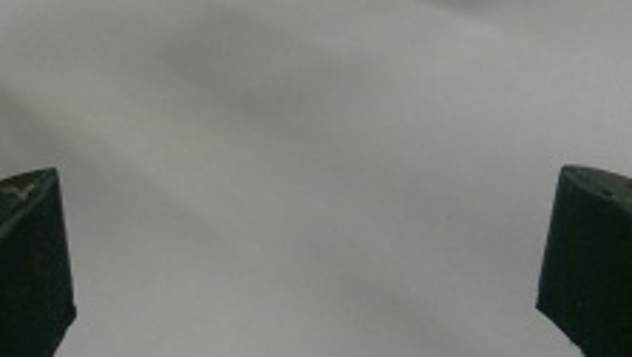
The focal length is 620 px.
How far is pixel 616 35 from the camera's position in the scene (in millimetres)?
234

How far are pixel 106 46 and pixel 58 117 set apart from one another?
0.159ft

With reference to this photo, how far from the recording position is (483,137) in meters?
0.214

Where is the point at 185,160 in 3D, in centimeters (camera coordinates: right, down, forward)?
(-5.1, -0.7, 23.7)

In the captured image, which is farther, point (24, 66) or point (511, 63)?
point (24, 66)

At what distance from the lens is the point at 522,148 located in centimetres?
20.7

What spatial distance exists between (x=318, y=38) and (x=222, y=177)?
0.080 metres

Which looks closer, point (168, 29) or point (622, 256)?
point (622, 256)

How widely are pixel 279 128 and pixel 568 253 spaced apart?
0.498 ft

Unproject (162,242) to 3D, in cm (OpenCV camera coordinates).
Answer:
(-5.4, 2.3, 21.2)

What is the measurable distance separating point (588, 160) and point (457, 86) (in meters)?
0.054

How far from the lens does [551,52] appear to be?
9.27 inches

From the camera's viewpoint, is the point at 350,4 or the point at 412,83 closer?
the point at 412,83

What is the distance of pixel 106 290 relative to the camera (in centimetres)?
20.4

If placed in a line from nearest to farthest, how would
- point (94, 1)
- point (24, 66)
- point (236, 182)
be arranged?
1. point (236, 182)
2. point (24, 66)
3. point (94, 1)

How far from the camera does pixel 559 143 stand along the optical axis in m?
0.206

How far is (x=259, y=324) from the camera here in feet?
0.601

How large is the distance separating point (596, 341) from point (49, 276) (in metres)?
0.082

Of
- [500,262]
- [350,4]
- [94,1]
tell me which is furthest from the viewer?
[94,1]

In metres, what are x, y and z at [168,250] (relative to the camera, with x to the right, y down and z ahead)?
(-0.051, 0.025, 0.209)

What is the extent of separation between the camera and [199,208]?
21.9 centimetres

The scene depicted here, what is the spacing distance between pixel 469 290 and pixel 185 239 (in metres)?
0.095

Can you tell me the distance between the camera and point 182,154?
0.239 m
